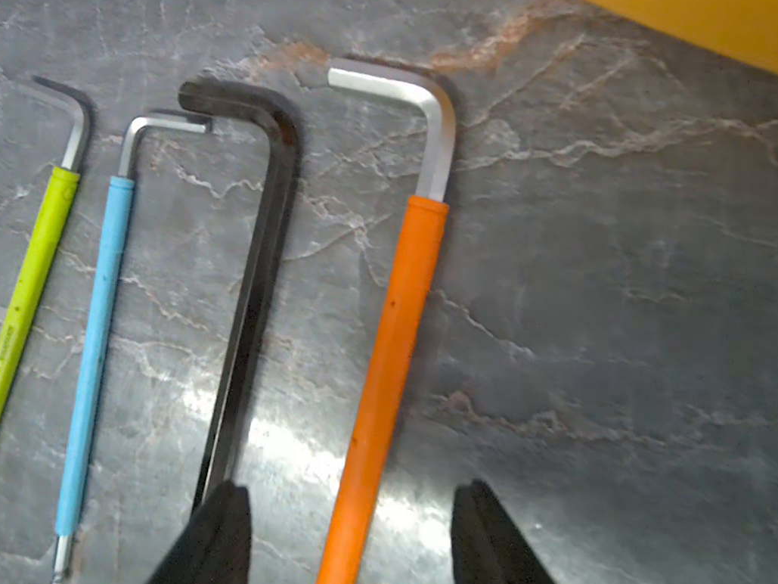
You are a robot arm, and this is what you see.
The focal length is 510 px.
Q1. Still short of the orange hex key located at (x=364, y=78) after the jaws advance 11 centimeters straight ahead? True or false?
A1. false

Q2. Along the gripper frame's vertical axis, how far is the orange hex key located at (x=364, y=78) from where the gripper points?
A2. up by 5.9 centimeters

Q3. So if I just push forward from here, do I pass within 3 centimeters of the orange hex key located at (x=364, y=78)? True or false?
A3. false

